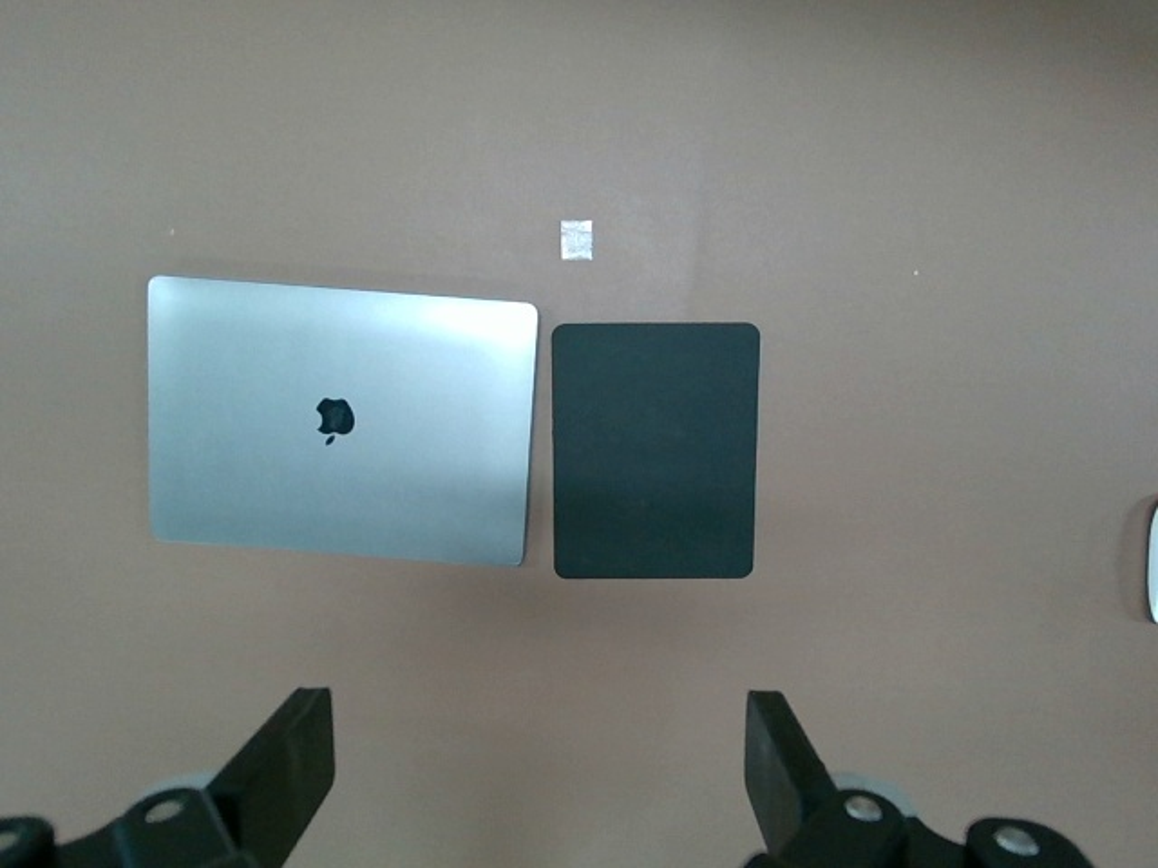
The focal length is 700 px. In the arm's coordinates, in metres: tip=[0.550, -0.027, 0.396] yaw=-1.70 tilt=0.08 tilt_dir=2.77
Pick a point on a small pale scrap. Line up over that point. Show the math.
Small pale scrap: at (576, 239)
Where the gripper would land: (581, 439)
Gap right in the image ≈ 0.000 m
Gap up in the image ≈ 0.154 m
Image right, in the arm's axes = (cos(yaw), sin(yaw)) = (cos(-1.70), sin(-1.70)) = (-0.129, -0.992)
Image up, in the arm's axes = (-sin(yaw), cos(yaw)) = (0.992, -0.129)
Move = gap right × image right + gap up × image up = 0.000 × (-0.129, -0.992) + 0.154 × (0.992, -0.129) = (0.153, -0.020) m
Goal = tip + move = (0.550, -0.027) + (0.153, -0.020) = (0.703, -0.047) m
Distance to move = √(0.153² + (-0.020)²) = 0.154 m
Lined up already (within 0.02 m)? 0.154 ≥ 0.02, so no
